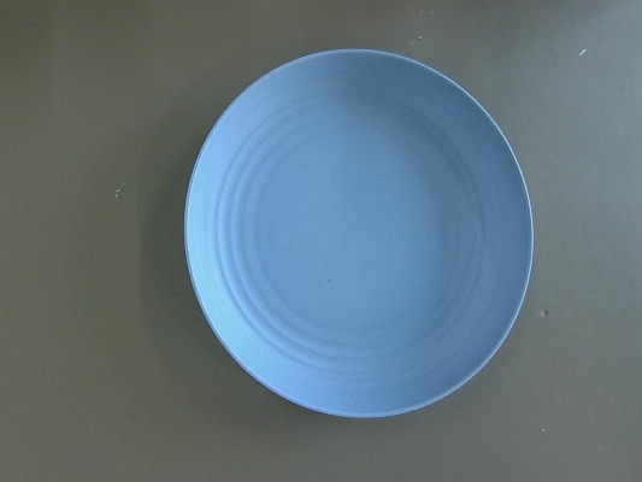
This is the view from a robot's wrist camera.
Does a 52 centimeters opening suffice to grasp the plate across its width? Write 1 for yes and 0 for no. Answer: 1
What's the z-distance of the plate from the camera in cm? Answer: around 36.9 centimeters
